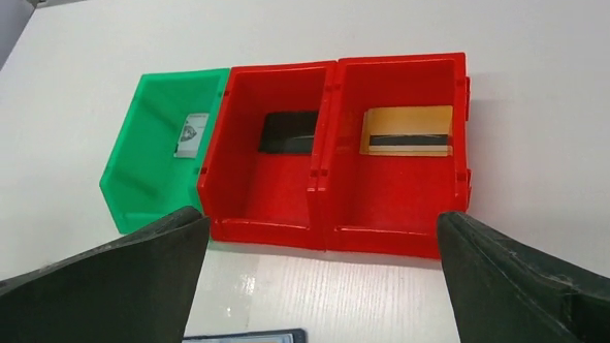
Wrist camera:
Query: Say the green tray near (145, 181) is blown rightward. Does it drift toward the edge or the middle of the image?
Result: the middle
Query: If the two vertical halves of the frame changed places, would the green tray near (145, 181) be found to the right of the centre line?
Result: yes
